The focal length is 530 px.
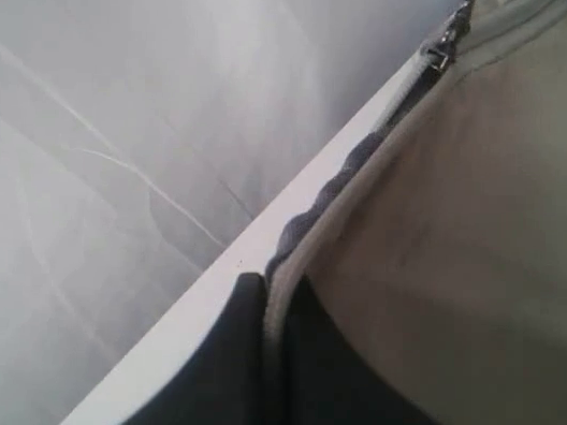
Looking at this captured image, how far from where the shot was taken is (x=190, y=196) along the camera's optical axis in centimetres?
53.9

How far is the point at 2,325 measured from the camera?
19.39 inches

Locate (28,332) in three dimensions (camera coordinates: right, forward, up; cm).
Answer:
(-24.2, 50.8, -11.3)

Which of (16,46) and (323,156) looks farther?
(323,156)

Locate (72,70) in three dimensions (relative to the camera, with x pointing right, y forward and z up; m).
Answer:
(-0.176, 0.430, 0.119)

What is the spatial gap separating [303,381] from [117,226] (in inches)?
18.30

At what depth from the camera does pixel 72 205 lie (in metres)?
0.479

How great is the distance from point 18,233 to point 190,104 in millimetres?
192

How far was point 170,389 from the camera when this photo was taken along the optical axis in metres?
0.075

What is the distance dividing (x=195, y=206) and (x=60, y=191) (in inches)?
5.29

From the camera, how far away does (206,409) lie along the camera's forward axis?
7.0cm

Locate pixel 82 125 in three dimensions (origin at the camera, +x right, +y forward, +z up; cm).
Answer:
(-17.6, 45.3, 7.6)

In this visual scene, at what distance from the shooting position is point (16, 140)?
0.431m

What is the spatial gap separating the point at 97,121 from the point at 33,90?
57mm

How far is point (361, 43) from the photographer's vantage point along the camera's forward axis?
1.831 feet

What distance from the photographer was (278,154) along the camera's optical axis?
56.9 cm

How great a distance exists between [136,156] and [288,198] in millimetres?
153

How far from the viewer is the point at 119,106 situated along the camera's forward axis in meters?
0.463

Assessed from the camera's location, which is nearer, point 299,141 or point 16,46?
point 16,46

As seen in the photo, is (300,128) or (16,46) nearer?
(16,46)

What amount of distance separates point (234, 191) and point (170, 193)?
0.072 meters
